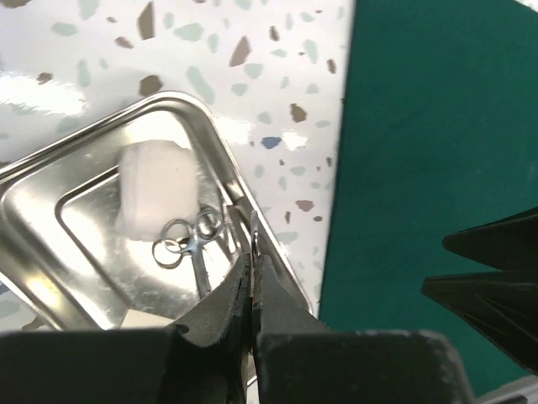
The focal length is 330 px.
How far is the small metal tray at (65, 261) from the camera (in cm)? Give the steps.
Physical size ≈ 16.0 cm
Opposite edges: (75, 133), (164, 316)
Size in pixels = √((164 − 75)² + (316 − 133)²) = 203 px
Depth = focal length × physical size / size in pixels = 330 × 16.0 / 203 = 26.0 cm
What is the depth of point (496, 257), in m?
0.255
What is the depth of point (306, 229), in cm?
33.2
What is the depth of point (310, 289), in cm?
34.8
